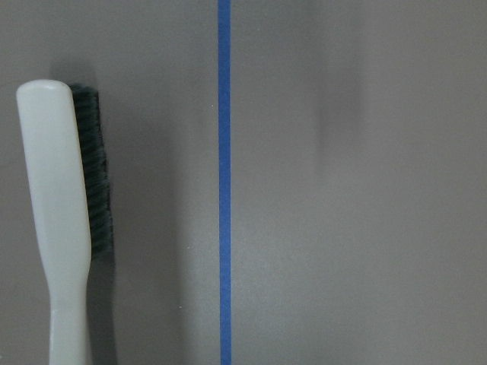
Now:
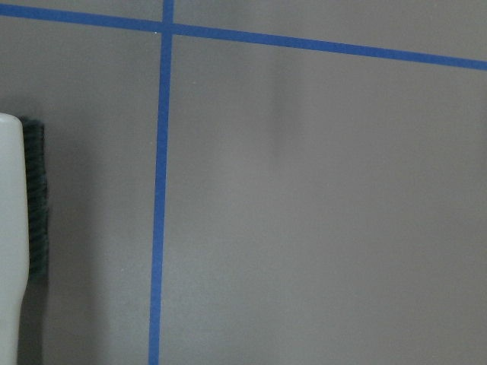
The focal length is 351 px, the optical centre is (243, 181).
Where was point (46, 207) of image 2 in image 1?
[106, 181]
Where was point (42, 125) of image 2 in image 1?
[97, 93]
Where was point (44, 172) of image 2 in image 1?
[102, 145]
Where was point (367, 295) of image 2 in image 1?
[478, 279]
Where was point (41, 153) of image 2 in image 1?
[97, 124]
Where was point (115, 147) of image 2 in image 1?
[173, 113]
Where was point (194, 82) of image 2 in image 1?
[258, 29]
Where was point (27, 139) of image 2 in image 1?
[80, 108]
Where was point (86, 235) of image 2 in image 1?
[149, 210]
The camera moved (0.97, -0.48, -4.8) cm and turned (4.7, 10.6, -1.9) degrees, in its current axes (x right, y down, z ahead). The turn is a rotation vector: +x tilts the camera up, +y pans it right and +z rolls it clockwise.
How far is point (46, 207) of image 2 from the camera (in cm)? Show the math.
In image 1: (106, 181)
Lens distortion: small
With the camera's turn undone = (106, 181) rotated by (-4.7, -10.6, 1.9) degrees = (23, 205)
Shift in x = 23 - 46 = -23 px
Pixels from centre = 23 - 243 = -220 px
Depth = (focal length * move right - pixels from centre * move ahead) / shift = (351 * 0.97 - (-220) * (-4.8)) / (-23) = (340.47 - 1056) / (-23) = -715.53 / (-23) = 31.1 cm
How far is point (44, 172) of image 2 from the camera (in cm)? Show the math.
In image 1: (102, 145)
Lens distortion: small
With the camera's turn undone = (102, 145) rotated by (-4.7, -10.6, 1.9) degrees = (22, 166)
Shift in x = 22 - 44 = -22 px
Pixels from centre = 22 - 243 = -221 px
Depth = (focal length * move right - pixels from centre * move ahead) / shift = (351 * 0.97 - (-221) * (-4.8)) / (-22) = (340.47 - 1060.8) / (-22) = -720.33 / (-22) = 32.7 cm
